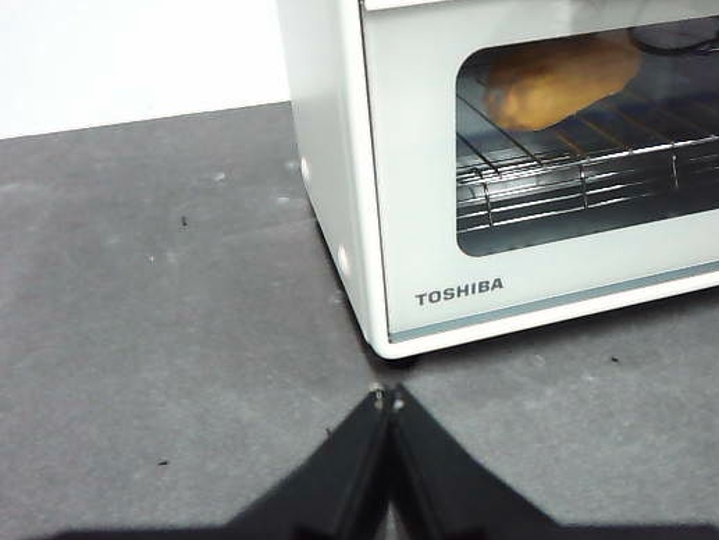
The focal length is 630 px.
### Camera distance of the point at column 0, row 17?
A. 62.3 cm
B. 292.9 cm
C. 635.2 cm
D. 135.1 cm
A

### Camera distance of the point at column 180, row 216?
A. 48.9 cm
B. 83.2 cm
A

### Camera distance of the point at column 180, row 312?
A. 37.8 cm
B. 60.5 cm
A

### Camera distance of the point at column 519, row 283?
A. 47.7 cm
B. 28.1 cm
B

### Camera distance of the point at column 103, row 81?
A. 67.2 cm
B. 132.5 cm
A

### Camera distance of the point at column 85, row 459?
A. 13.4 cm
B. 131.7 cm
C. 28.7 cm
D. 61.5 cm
C

